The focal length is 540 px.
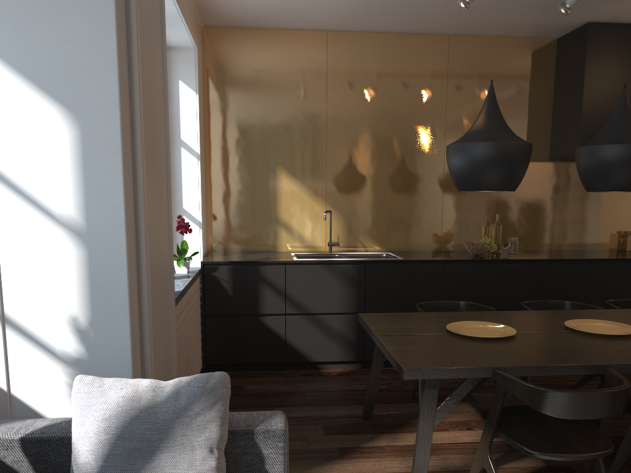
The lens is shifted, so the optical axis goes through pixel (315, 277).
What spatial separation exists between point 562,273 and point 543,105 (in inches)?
63.3

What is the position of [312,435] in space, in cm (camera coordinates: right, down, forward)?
(-2, 92, 319)

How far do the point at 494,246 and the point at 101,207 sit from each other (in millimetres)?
3430

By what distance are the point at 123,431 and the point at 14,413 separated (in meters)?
0.77

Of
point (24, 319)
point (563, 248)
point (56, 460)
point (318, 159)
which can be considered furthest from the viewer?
point (563, 248)

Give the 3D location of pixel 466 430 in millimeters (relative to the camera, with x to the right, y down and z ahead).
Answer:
(900, 916, 3254)

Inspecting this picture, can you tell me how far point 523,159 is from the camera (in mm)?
2579

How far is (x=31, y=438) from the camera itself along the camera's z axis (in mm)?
1676

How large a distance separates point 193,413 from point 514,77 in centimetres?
447

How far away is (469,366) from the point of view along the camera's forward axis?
7.52 feet

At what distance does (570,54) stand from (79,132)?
430 centimetres

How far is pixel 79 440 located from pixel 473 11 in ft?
13.4

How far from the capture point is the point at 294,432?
3.23 metres

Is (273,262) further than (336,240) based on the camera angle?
No

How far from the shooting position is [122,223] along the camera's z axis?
198cm

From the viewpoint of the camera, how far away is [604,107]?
4507 mm

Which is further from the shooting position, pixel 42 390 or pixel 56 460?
pixel 42 390

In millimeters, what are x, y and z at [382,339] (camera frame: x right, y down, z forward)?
(332, 309, 2708)

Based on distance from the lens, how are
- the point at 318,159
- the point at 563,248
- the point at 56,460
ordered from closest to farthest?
1. the point at 56,460
2. the point at 318,159
3. the point at 563,248

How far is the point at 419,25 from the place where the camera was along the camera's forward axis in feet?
14.8

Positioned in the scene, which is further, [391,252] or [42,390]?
[391,252]

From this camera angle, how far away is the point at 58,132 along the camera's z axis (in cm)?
191

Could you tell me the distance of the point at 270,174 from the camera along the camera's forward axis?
15.7 ft
